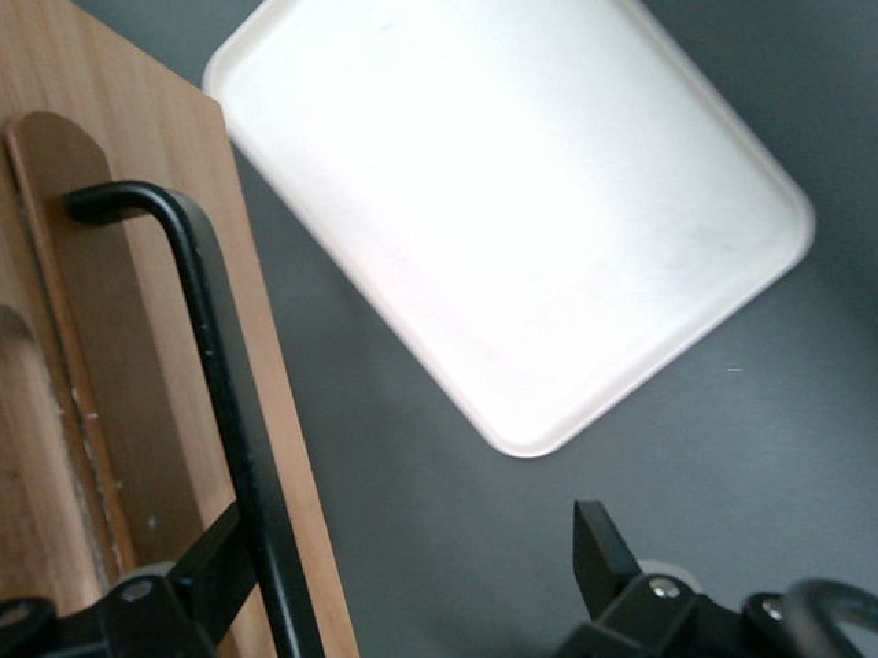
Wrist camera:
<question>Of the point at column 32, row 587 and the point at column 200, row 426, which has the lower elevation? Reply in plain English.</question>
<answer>The point at column 200, row 426 is lower.</answer>
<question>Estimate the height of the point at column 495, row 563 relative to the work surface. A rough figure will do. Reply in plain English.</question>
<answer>It's 0 centimetres up.</answer>
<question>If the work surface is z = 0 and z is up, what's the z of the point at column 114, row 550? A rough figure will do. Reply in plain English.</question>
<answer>Its height is 29 centimetres.</answer>
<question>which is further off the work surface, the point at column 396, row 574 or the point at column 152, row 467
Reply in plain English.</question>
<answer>The point at column 152, row 467 is higher.</answer>
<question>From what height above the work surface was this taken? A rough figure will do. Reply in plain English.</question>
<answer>The camera is at 39 centimetres.</answer>
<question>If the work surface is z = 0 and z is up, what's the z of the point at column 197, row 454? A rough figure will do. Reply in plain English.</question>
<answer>Its height is 25 centimetres.</answer>
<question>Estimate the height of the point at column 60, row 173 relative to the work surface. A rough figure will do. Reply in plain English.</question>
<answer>It's 27 centimetres up.</answer>
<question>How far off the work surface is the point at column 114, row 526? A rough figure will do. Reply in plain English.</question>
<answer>Its height is 28 centimetres.</answer>
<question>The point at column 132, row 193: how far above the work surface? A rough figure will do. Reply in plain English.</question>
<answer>It's 27 centimetres up.</answer>
